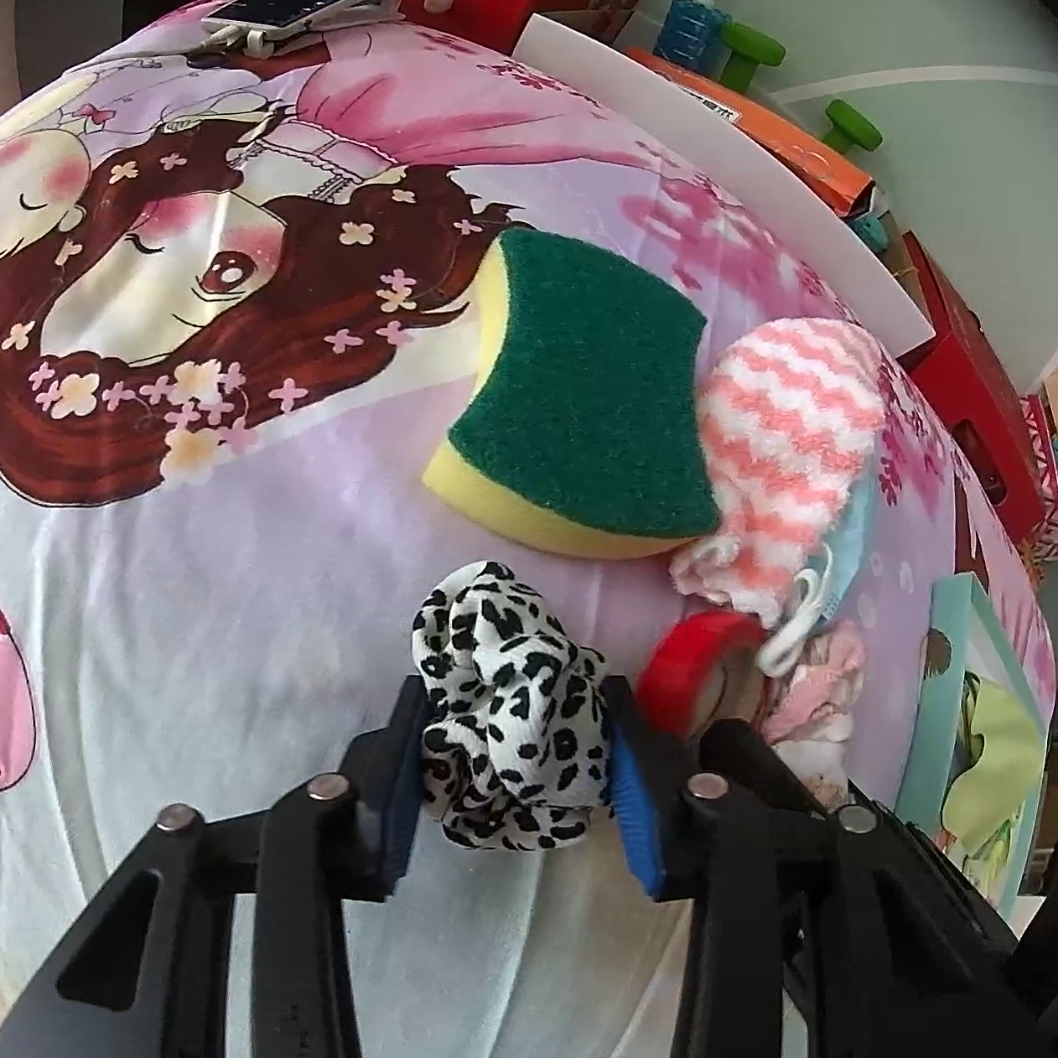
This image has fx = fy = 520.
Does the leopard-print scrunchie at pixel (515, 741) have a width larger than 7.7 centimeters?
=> no
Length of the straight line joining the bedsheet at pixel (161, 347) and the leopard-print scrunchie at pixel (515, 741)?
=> I get 14.3 centimeters.
